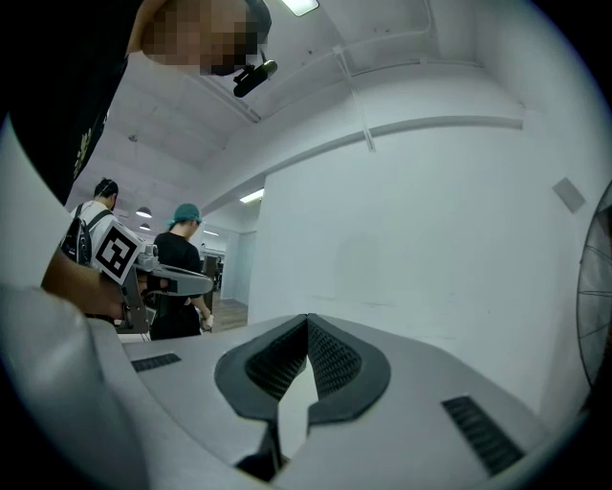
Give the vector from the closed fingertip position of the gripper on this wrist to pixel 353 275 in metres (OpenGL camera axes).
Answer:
(0.256, -0.128, -0.655)

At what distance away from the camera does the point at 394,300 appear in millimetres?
618

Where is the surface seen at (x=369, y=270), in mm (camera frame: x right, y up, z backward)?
(324, -148, -719)

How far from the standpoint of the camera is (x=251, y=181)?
1557 mm

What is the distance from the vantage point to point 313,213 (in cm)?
99.1

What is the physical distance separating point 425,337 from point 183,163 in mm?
5300

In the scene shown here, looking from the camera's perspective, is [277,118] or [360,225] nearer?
[360,225]

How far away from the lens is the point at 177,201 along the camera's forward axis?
4238mm

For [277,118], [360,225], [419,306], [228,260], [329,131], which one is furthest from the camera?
[228,260]

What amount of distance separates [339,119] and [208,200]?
2424 millimetres

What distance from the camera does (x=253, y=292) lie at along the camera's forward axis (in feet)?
3.798

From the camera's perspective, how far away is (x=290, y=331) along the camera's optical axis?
0.272 ft

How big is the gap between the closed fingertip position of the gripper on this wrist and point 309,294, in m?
0.819

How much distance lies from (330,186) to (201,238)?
448.7 centimetres

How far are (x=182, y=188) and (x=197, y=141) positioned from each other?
96.61 inches

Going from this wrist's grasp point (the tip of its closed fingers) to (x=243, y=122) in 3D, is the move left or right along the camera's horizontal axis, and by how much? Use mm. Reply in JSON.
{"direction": "left", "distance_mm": 1183}

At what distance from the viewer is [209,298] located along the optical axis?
6.251ft

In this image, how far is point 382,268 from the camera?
68.5 centimetres

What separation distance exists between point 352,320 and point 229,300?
16.158ft

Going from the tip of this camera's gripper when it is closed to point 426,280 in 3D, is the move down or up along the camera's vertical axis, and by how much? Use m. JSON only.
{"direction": "down", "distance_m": 0.130}

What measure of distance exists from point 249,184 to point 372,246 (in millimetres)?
1559

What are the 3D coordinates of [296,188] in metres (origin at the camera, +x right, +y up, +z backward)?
(-0.092, 0.444, -1.132)

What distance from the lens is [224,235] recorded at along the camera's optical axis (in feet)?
15.463

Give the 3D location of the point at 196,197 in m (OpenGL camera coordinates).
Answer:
(-2.702, 1.082, -2.896)

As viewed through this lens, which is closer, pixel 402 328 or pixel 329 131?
pixel 402 328

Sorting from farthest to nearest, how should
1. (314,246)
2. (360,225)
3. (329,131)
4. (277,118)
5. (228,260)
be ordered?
1. (228,260)
2. (277,118)
3. (329,131)
4. (314,246)
5. (360,225)

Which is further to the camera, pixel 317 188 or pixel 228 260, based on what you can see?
pixel 228 260
